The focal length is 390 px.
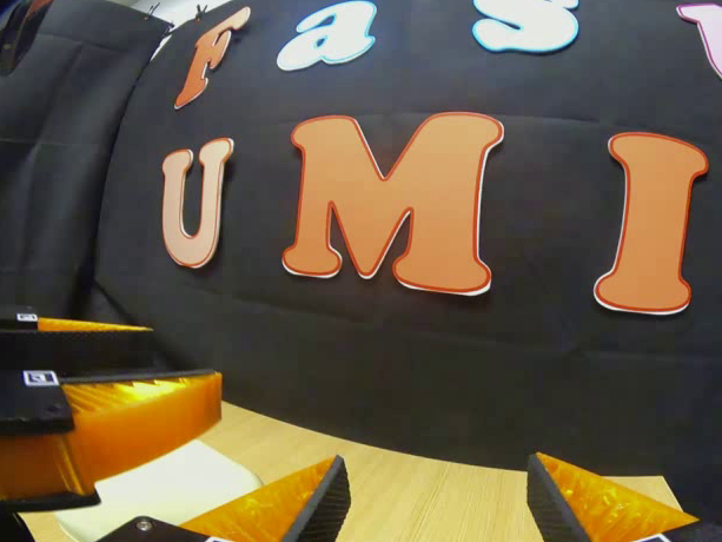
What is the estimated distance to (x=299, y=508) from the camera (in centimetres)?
9.9

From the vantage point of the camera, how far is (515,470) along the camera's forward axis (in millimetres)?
571

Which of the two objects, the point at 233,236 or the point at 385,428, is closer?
the point at 385,428

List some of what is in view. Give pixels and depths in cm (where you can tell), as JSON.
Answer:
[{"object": "suitcase", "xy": [165, 486]}, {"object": "black cloth wall", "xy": [501, 368], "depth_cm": 54.0}]

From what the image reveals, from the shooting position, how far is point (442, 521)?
44.9 centimetres

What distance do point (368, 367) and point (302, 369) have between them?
0.478 feet

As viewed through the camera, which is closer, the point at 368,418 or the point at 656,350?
the point at 656,350

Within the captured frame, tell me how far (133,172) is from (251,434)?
88.6cm

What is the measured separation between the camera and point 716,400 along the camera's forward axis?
1.230ft

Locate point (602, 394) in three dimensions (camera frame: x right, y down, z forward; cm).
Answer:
(36.7, 21.6, 47.5)

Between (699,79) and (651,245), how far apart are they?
0.343 m

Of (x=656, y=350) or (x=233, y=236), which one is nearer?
(x=656, y=350)

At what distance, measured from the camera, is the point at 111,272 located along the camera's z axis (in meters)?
0.990

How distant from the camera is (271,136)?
698mm

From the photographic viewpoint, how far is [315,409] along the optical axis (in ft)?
2.383

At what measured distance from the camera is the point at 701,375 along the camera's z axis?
390mm

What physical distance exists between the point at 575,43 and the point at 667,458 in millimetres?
836

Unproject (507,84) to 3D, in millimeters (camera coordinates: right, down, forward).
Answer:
(208, -336, 495)
